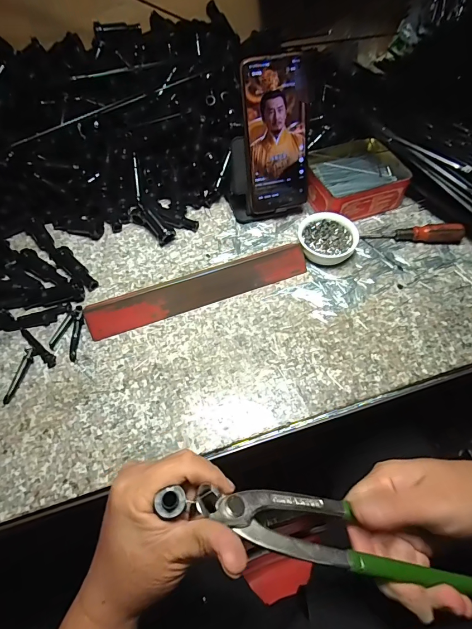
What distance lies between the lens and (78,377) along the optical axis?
378 mm

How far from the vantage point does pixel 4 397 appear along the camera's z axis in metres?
0.36

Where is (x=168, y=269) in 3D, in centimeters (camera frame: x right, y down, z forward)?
(-8.4, -5.6, 45.5)

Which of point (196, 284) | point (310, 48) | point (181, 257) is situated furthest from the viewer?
point (310, 48)

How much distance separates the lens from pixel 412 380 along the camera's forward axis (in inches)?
14.76

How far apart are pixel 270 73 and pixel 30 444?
0.45 m

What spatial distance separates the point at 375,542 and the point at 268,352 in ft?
0.63

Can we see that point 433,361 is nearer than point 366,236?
Yes

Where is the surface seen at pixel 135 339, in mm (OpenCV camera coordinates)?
(-110, 27, 401)

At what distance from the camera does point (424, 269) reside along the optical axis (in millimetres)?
453

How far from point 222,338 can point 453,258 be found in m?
0.31

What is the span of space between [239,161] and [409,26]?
0.43 meters

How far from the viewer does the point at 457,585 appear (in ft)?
0.77

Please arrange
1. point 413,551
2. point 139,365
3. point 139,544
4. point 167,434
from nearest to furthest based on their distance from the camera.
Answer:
point 139,544, point 413,551, point 167,434, point 139,365

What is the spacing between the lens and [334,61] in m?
0.65

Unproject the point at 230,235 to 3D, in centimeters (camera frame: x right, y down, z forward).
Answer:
(-0.7, -10.5, 48.5)

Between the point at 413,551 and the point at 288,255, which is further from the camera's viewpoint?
the point at 288,255

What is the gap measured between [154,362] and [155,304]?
0.07 meters

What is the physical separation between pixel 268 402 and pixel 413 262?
26.4cm

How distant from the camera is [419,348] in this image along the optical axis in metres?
0.39

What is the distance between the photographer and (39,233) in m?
0.47

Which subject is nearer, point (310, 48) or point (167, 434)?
point (167, 434)

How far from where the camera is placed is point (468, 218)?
17.93 inches
